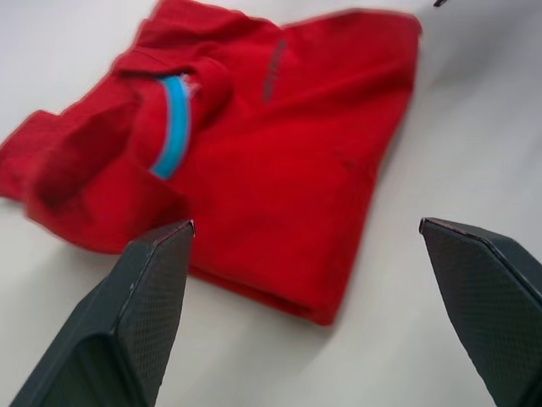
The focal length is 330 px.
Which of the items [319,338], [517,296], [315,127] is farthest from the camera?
[315,127]

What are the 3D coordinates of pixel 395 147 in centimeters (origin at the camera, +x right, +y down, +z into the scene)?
(6.5, -2.9, 17.5)

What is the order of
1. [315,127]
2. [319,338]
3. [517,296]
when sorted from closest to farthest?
1. [517,296]
2. [319,338]
3. [315,127]

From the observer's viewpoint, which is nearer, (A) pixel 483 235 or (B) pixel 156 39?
(A) pixel 483 235

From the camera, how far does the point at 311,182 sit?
0.563 feet

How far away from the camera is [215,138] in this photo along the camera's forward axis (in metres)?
0.212

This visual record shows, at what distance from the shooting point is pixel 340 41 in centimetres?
22.9

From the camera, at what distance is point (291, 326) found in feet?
0.443

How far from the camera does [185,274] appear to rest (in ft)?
0.301

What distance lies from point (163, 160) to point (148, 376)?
147 mm

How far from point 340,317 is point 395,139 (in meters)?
0.100

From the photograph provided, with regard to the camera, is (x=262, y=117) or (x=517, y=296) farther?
(x=262, y=117)

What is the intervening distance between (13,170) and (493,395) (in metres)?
0.277

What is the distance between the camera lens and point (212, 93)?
225 mm

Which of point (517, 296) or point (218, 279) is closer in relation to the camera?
point (517, 296)

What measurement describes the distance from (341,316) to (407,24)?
188 millimetres

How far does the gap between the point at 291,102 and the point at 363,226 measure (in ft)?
0.324

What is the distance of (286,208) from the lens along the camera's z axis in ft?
0.533

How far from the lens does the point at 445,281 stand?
8.9 centimetres

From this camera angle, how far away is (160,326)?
7.2cm

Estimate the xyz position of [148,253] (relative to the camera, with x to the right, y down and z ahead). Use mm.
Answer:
(-26, 11, 69)

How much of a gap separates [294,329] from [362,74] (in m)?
0.160

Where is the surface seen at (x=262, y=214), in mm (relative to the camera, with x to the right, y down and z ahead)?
(-4, 5, 162)
